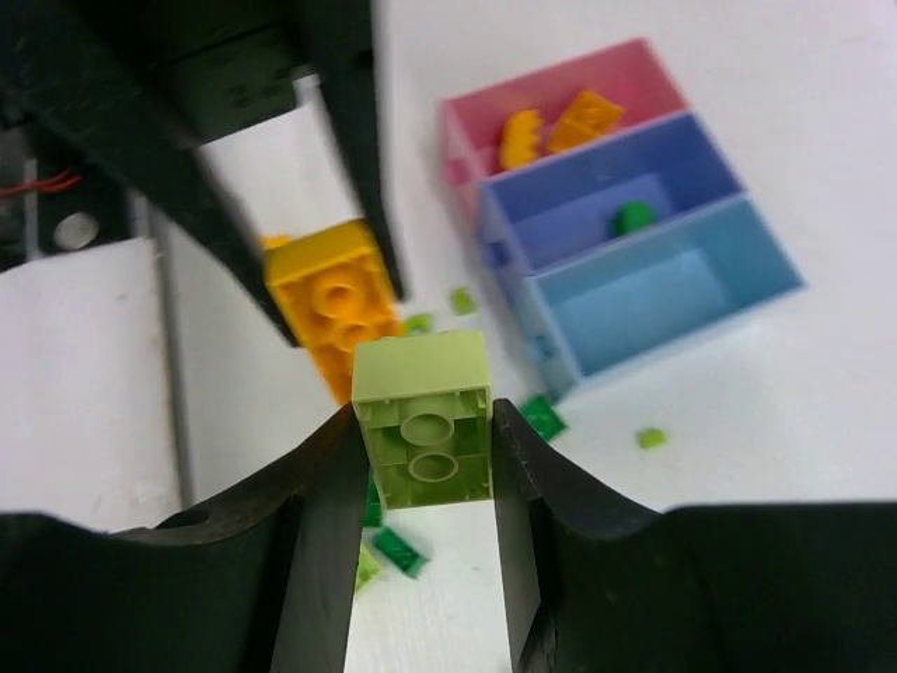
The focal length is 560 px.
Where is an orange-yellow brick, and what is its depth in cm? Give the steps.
Pixel: (325, 276)
Edges: (293, 333), (388, 285)
Apparent size = √((388 − 293)² + (333 − 285)²) = 106 px
Actual size ≈ 3.4 cm
Depth = focal length × actual size ÷ apparent size = 560 × 3.4 ÷ 106 = 18.0 cm
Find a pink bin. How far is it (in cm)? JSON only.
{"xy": [624, 73], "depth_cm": 44.0}
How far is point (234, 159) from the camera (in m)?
0.459
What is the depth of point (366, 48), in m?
0.138
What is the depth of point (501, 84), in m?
0.398
